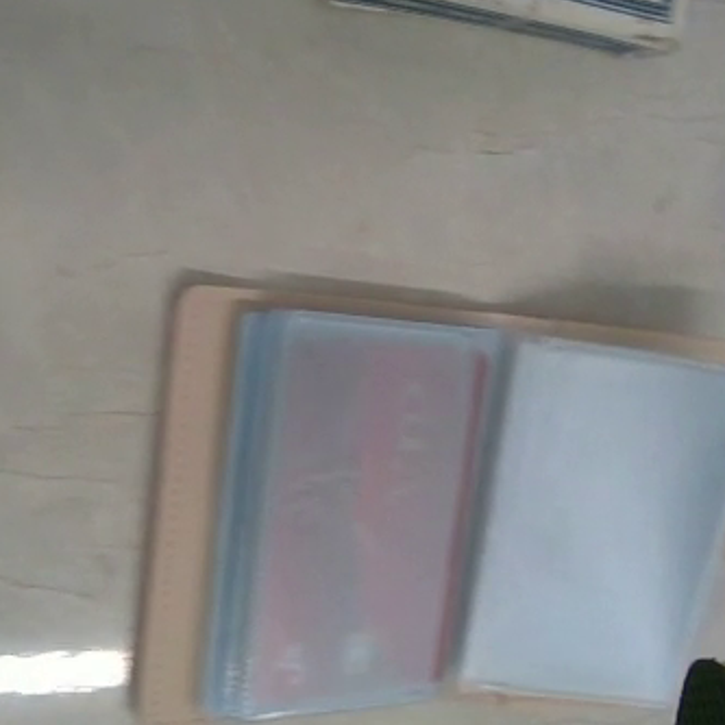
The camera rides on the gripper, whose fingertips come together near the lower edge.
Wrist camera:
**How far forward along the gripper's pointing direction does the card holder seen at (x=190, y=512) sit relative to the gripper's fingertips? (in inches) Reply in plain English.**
Looks like 3.7 inches.

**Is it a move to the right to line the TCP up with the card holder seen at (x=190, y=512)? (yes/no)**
no

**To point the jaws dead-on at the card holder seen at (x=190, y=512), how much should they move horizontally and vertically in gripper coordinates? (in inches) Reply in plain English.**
The sideways and vertical offset from the gripper's axis to the card holder seen at (x=190, y=512) is 0.6 inches to the left and 1.5 inches down.

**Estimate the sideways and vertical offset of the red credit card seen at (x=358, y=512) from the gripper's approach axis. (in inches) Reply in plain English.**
It's 0.9 inches to the right and 1.7 inches down.

